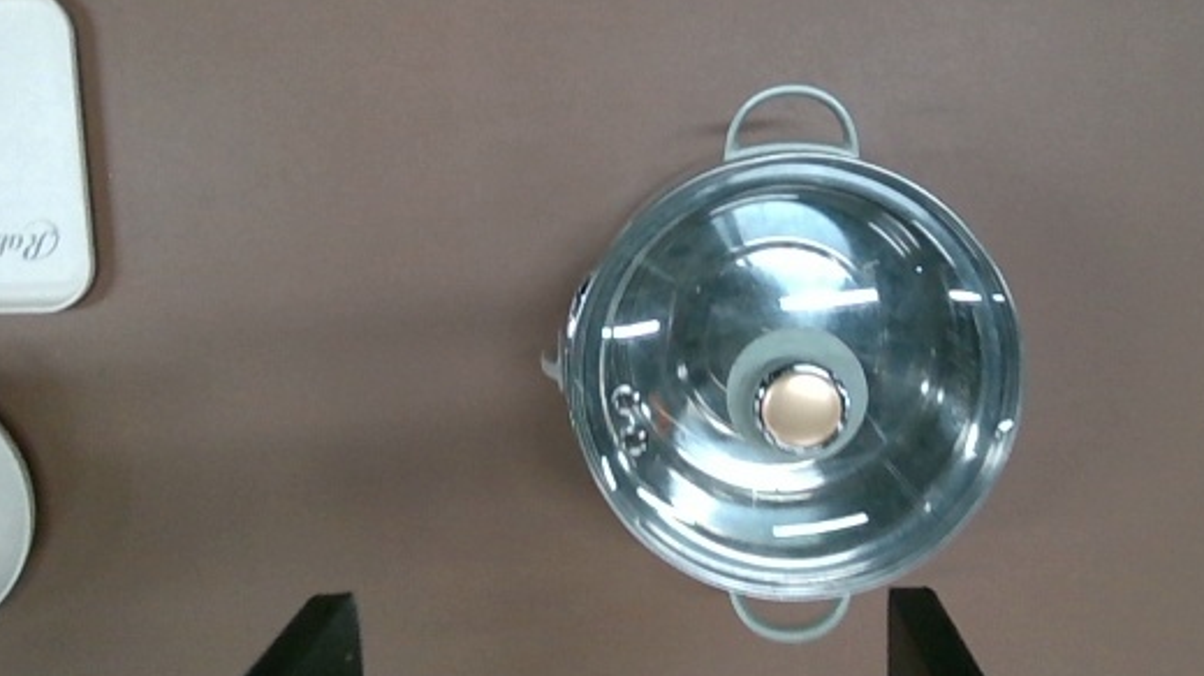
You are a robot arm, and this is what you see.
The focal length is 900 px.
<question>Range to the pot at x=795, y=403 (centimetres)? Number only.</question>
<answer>42.3</answer>
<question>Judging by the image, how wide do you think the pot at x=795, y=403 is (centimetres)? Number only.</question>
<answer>24.2</answer>
